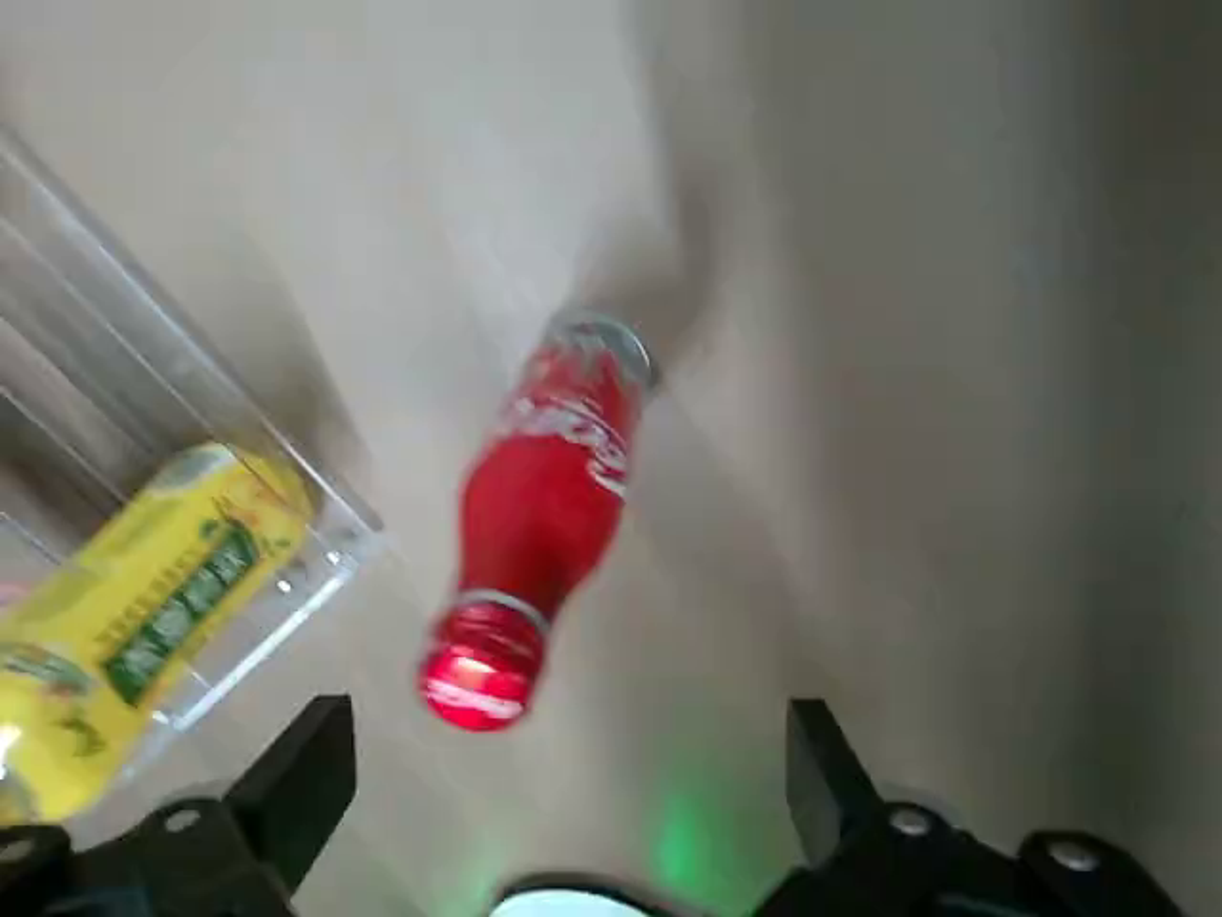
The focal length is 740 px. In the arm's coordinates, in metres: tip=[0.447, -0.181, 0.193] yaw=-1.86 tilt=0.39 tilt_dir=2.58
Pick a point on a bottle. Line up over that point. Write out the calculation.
Bottle: pixel (548, 476)
Going straight down, the gripper lands at: (620, 507)
Offset right in the picture ≈ -0.020 m
Offset up in the picture ≈ 0.015 m
Picture right, in the arm's axes = (cos(yaw), sin(yaw)) = (cos(-1.86), sin(-1.86)) = (-0.285, -0.958)
Picture up, in the arm's axes = (-sin(yaw), cos(yaw)) = (0.958, -0.285)
Move = offset right × picture right + offset up × picture up = -0.020 × (-0.285, -0.958) + 0.015 × (0.958, -0.285) = (0.020, 0.015) m
New position = tip + move = (0.447, -0.181) + (0.020, 0.015) = (0.467, -0.166) m
Length of the move = √(0.020² + 0.015²) = 0.025 m
Lined up to begin with (within 0.02 m)? 0.025 ≥ 0.02, so no
